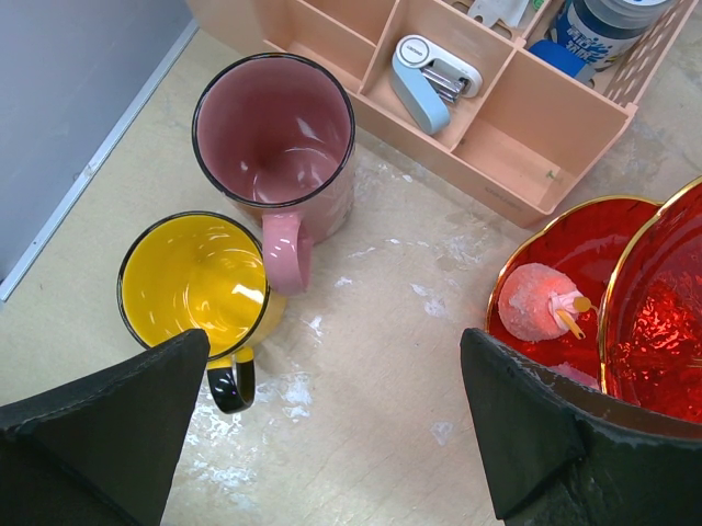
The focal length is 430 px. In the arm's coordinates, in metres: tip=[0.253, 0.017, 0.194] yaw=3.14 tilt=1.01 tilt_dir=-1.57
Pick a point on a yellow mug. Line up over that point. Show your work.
Yellow mug: at (191, 273)
Going straight down, the gripper lands at: (342, 342)
Error right in the image ≈ -0.112 m
Error up in the image ≈ 0.051 m
Image right, in the arm's axes = (cos(yaw), sin(yaw)) = (cos(3.14), sin(3.14)) = (-1.000, 0.002)
Image up, in the arm's axes = (-sin(yaw), cos(yaw)) = (-0.002, -1.000)
Move = error right * image right + error up * image up = -0.112 * (-1.000, 0.002) + 0.051 * (-0.002, -1.000) = (0.112, -0.051) m
New position = tip + move = (0.253, 0.017) + (0.112, -0.051) = (0.365, -0.034) m
Length of the move = sqrt(0.112^2 + (-0.051)^2) = 0.123 m
Lined up before the move (within 0.02 m)? 0.123 >= 0.02, so no
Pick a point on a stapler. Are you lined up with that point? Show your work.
Stapler: at (430, 77)
Going straight down, the gripper lands at: (342, 342)
Error right in the image ≈ 0.064 m
Error up in the image ≈ 0.187 m
Image right, in the arm's axes = (cos(yaw), sin(yaw)) = (cos(3.14), sin(3.14)) = (-1.000, 0.002)
Image up, in the arm's axes = (-sin(yaw), cos(yaw)) = (-0.002, -1.000)
Move = error right * image right + error up * image up = 0.064 * (-1.000, 0.002) + 0.187 * (-0.002, -1.000) = (-0.064, -0.187) m
New position = tip + move = (0.253, 0.017) + (-0.064, -0.187) = (0.189, -0.170) m
Length of the move = sqrt((-0.064)^2 + (-0.187)^2) = 0.198 m
Lined up (within 0.02 m)? 0.198 >= 0.02, so no
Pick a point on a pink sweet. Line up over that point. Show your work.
Pink sweet: at (534, 284)
Going straight down, the gripper lands at: (342, 342)
Error right in the image ≈ 0.133 m
Error up in the image ≈ 0.039 m
Image right, in the arm's axes = (cos(yaw), sin(yaw)) = (cos(3.14), sin(3.14)) = (-1.000, 0.002)
Image up, in the arm's axes = (-sin(yaw), cos(yaw)) = (-0.002, -1.000)
Move = error right * image right + error up * image up = 0.133 * (-1.000, 0.002) + 0.039 * (-0.002, -1.000) = (-0.133, -0.039) m
New position = tip + move = (0.253, 0.017) + (-0.133, -0.039) = (0.120, -0.022) m
Length of the move = sqrt((-0.133)^2 + (-0.039)^2) = 0.139 m
Lined up before the move (within 0.02 m)? 0.139 >= 0.02, so no
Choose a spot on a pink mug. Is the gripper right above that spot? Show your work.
Pink mug: at (274, 123)
Going straight down, the gripper lands at: (342, 342)
Error right in the image ≈ -0.045 m
Error up in the image ≈ 0.145 m
Image right, in the arm's axes = (cos(yaw), sin(yaw)) = (cos(3.14), sin(3.14)) = (-1.000, 0.002)
Image up, in the arm's axes = (-sin(yaw), cos(yaw)) = (-0.002, -1.000)
Move = error right * image right + error up * image up = -0.045 * (-1.000, 0.002) + 0.145 * (-0.002, -1.000) = (0.045, -0.145) m
New position = tip + move = (0.253, 0.017) + (0.045, -0.145) = (0.298, -0.128) m
Length of the move = sqrt(0.045^2 + (-0.145)^2) = 0.152 m
Lined up (within 0.02 m)? 0.152 >= 0.02, so no
